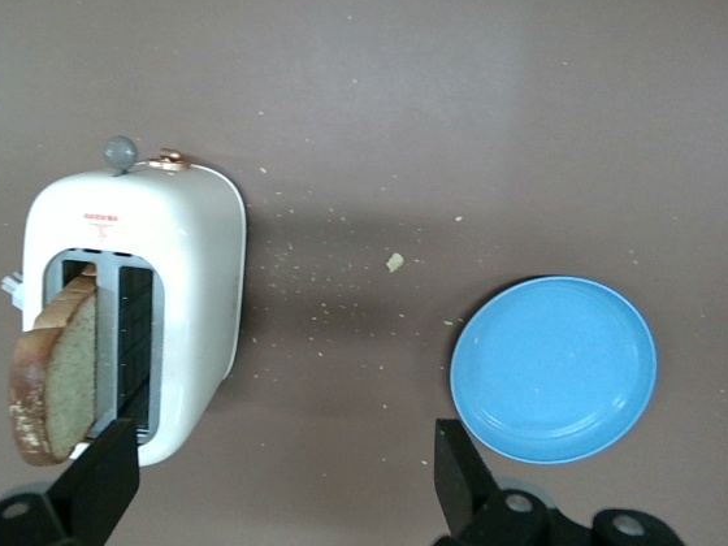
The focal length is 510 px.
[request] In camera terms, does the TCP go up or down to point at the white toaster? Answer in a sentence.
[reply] To point straight at the white toaster, the robot's hand shifts in its camera picture up.
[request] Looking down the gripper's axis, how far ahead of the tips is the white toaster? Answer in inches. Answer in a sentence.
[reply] Counting only the direction the gripper points, the white toaster is ahead of the jaw tips by 7.2in.
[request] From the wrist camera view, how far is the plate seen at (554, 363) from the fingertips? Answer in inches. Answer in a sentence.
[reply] Measured from the fingertips, the plate is 16.8in away.
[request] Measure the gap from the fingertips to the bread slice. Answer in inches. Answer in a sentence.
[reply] The distance separating the bread slice from the fingertips is 8.0in.
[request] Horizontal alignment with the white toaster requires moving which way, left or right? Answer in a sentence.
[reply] To line up with the white toaster, the gripper must shift left.
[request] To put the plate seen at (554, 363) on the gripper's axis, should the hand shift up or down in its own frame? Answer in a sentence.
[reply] In the gripper's own frame, the vertical direction toward the plate seen at (554, 363) is down.
